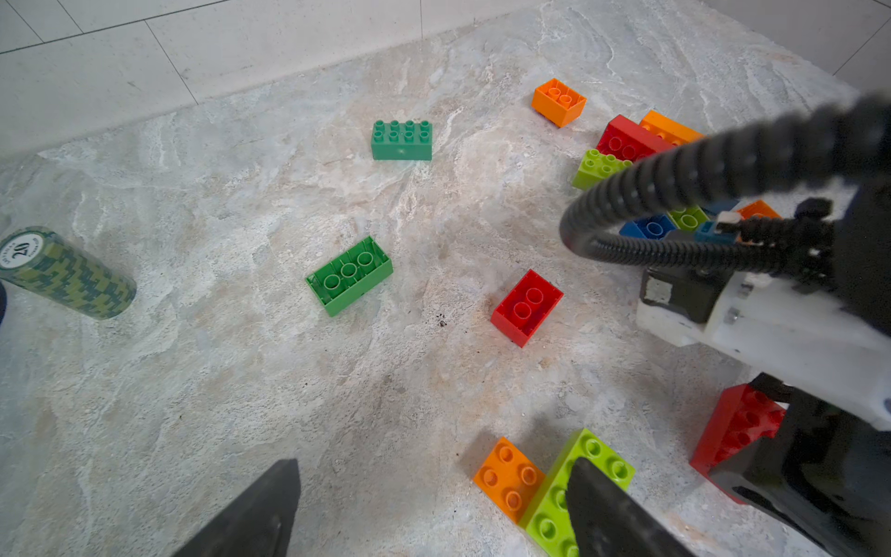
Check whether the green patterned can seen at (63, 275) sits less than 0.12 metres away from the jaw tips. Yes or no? no
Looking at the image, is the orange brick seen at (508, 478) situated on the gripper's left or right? Right for the orange brick seen at (508, 478).
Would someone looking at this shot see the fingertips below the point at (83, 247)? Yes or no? Yes.
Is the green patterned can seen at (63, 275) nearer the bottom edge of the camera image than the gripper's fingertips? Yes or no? No.
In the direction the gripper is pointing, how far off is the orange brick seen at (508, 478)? The orange brick seen at (508, 478) is 0.057 metres ahead.
